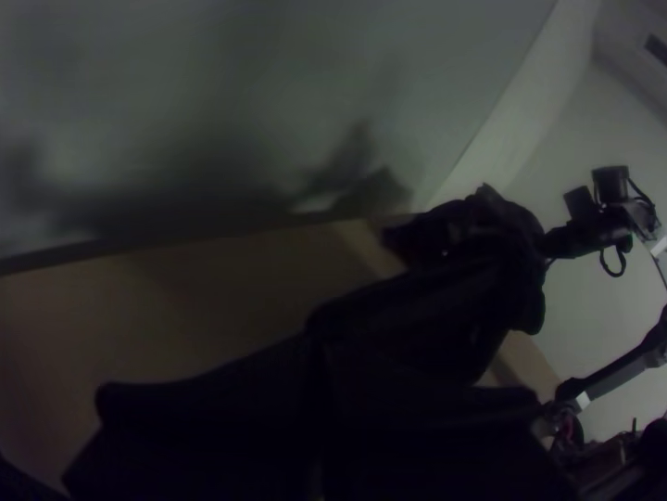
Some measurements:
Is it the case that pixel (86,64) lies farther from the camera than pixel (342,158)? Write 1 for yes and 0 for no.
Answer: 0
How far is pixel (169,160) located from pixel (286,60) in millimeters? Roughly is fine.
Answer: 277
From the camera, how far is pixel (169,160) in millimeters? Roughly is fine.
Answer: 509
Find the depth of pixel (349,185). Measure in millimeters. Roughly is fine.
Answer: 898
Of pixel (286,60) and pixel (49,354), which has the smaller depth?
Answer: pixel (49,354)
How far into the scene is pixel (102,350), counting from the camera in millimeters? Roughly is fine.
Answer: 322
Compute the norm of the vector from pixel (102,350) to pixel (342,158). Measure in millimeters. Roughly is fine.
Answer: 676
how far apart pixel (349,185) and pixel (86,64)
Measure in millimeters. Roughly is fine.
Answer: 726
